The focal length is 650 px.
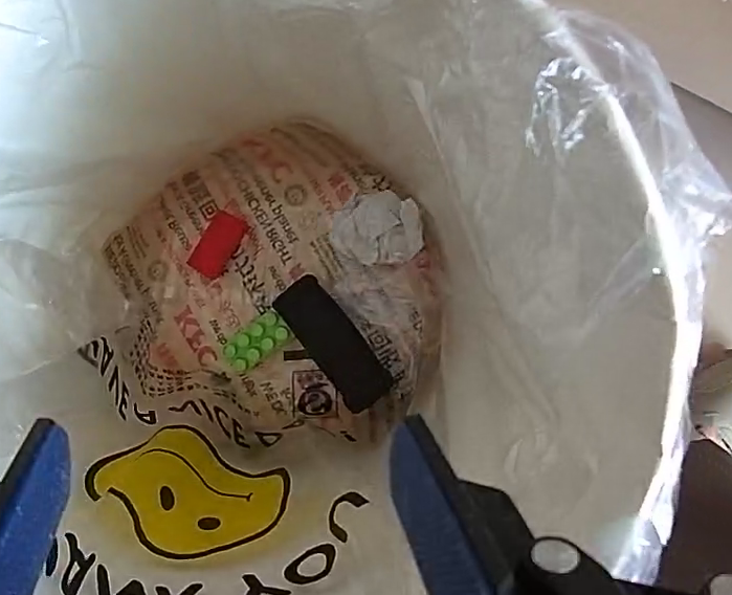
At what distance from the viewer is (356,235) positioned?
0.391 m

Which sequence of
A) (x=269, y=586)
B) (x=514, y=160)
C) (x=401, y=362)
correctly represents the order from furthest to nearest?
(x=401, y=362)
(x=269, y=586)
(x=514, y=160)

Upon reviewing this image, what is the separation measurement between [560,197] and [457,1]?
1.83 inches

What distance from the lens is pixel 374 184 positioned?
39.1 centimetres

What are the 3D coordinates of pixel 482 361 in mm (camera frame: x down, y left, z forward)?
(25, -46, 251)

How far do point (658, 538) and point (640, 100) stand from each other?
0.283ft

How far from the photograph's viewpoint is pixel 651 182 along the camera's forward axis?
11.5 centimetres

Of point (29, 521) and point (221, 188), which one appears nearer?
point (29, 521)

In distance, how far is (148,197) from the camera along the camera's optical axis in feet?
1.174

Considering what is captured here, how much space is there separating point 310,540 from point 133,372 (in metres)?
0.154

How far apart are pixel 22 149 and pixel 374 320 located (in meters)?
0.229

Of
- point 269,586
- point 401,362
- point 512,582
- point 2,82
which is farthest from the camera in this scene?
point 401,362

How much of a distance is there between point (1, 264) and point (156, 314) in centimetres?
15.5

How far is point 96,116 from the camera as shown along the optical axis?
0.847ft

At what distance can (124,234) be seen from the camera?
0.359 m

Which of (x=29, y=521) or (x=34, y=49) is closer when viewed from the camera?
(x=29, y=521)

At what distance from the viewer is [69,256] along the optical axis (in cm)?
29.6

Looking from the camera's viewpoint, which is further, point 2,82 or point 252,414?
point 252,414

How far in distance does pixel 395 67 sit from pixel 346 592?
0.543 ft

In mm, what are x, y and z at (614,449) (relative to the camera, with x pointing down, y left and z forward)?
(33, -55, 130)

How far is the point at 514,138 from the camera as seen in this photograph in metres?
0.129

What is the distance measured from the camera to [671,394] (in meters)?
0.119

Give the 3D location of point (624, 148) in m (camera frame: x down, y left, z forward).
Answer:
(-0.027, -0.051, 0.114)
